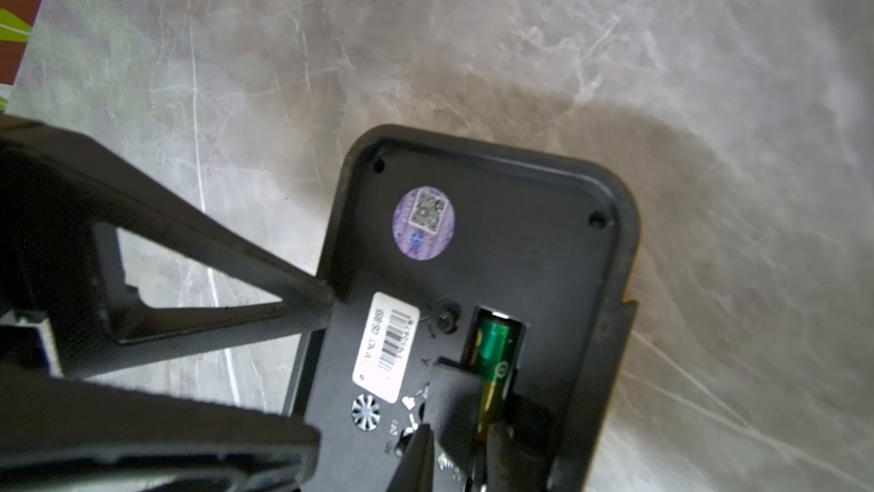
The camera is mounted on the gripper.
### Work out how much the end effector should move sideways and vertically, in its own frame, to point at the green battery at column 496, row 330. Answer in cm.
1.1 cm right, 2.4 cm up

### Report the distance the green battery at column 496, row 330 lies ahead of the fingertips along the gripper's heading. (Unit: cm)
roughly 1.8 cm

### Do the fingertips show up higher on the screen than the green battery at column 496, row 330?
no

